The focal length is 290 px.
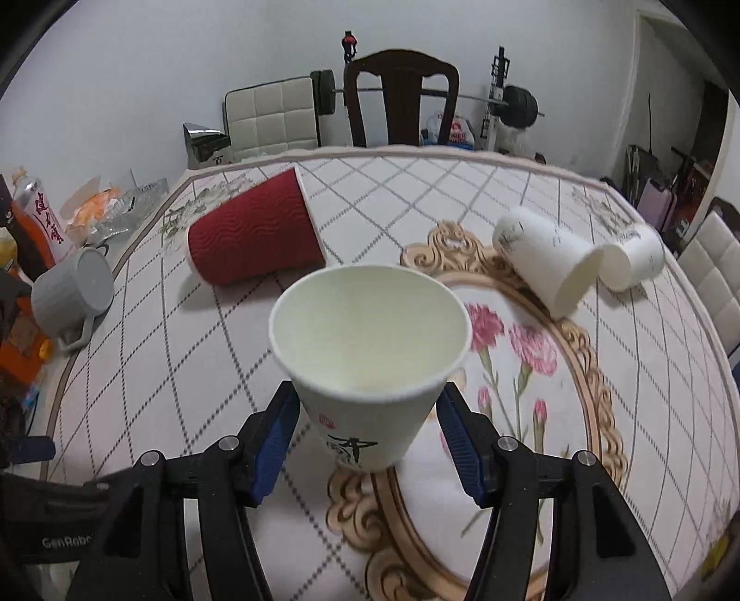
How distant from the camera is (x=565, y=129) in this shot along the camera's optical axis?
5.339 ft

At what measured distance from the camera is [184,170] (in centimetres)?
73.8

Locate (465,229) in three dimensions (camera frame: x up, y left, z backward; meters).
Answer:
(0.089, -0.104, -0.281)

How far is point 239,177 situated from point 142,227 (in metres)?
0.179

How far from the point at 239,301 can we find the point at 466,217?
25.0cm

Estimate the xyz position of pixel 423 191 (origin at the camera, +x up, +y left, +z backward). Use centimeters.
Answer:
(15.5, -7.0, -33.2)

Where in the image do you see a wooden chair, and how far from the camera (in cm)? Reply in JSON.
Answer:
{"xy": [403, 97], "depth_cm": 80.6}

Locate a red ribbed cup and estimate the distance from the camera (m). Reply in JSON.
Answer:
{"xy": [255, 241], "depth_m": 0.194}

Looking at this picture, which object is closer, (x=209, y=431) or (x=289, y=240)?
(x=209, y=431)

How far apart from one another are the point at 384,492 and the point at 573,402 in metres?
0.147

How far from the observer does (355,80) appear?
2.424ft

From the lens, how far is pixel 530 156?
1.545 metres

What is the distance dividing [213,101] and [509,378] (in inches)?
51.53

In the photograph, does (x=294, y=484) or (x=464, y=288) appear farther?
(x=464, y=288)

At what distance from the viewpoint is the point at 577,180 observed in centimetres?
40.8

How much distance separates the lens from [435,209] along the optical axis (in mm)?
304

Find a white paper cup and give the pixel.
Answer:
(370, 361)

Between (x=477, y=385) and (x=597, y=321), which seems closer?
(x=477, y=385)

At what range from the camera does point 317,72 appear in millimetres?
1229

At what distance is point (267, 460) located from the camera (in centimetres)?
7.3
